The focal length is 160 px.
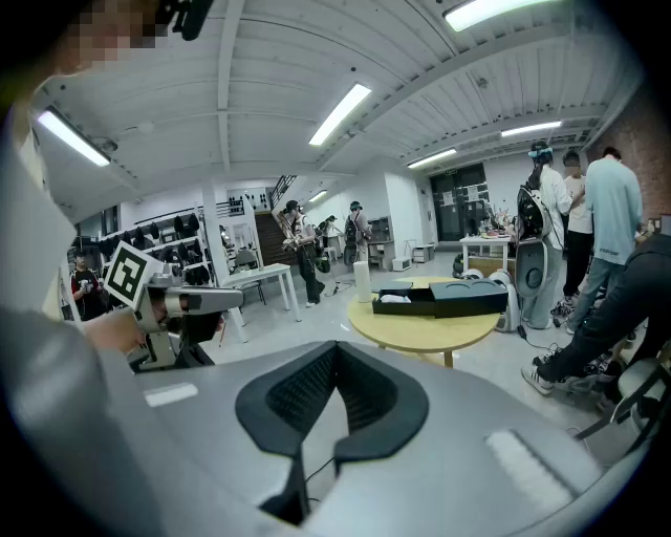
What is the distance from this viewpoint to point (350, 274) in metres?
4.08

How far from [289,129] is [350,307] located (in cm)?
299.5

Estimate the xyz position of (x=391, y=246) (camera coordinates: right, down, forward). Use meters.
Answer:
(1.308, -0.456, 3.750)

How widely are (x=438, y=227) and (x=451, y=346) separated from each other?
18.777 feet

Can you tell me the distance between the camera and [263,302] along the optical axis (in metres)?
2.95

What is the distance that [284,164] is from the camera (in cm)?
317.1

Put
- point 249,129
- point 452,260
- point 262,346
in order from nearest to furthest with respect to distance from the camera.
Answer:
1. point 262,346
2. point 249,129
3. point 452,260

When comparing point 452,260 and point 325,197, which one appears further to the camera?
point 325,197

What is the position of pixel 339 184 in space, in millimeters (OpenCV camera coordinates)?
(32, -2721, 4931)

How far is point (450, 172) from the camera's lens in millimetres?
3976

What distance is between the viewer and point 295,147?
2695 millimetres

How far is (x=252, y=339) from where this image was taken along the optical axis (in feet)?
5.69

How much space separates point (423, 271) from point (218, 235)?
4335 millimetres

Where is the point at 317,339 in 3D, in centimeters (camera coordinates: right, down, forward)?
(-22.9, 80.1, 161.8)

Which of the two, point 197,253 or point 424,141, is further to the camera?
point 424,141

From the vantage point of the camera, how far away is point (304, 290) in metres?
3.35

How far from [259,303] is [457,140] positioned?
5.46 meters

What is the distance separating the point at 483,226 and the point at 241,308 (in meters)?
4.46

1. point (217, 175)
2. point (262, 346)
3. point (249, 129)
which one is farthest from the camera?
point (217, 175)

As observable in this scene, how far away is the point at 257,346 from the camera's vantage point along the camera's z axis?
1.58 m

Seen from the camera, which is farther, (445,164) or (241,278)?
(445,164)

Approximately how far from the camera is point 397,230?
12.529 feet

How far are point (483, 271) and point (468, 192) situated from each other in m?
3.75
